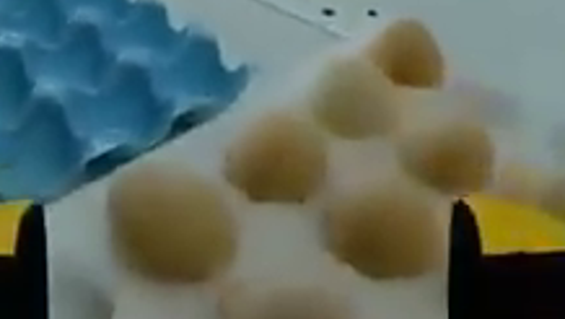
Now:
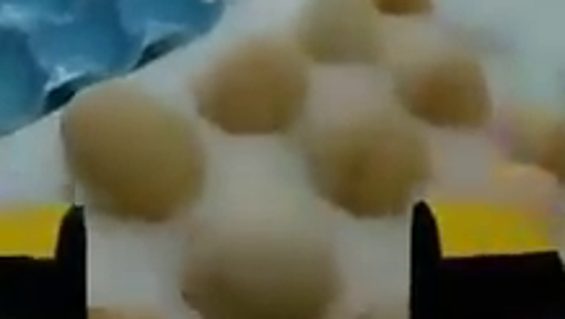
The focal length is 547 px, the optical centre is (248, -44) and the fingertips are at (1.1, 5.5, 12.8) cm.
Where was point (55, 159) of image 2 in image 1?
[101, 230]
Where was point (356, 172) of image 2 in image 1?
[372, 237]
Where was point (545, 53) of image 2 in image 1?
[547, 116]
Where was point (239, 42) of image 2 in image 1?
[263, 114]
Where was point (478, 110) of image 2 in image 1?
[483, 176]
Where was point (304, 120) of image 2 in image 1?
[324, 189]
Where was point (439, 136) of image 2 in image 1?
[447, 201]
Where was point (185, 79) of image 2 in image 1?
[214, 151]
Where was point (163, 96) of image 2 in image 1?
[195, 168]
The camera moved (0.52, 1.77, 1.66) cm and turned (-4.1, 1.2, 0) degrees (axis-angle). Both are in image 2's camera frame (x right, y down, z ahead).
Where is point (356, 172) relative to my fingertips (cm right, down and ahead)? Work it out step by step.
Match in image 1: (372, 237)
Lens distortion: too large to triangulate
Depth by eye ≈ 15.2 cm
Right of the camera ≈ 3.2 cm
Down from the camera ≈ 6.4 cm
Offset = (right, down, depth) − fingertips = (3.2, 6.4, 15.2) − (1.1, 5.5, 12.8) = (2.1, 0.9, 2.4) cm
Would closing now pinch that exact spot? no
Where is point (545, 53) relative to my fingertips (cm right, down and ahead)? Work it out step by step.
Match in image 1: (547, 116)
Lens distortion: too large to triangulate
Depth by eye ≈ 23.3 cm
Right of the camera ≈ 14.3 cm
Down from the camera ≈ 4.6 cm
Offset = (right, down, depth) − fingertips = (14.3, 4.6, 23.3) − (1.1, 5.5, 12.8) = (13.2, -0.9, 10.5) cm
Would closing now pinch that exact spot? no
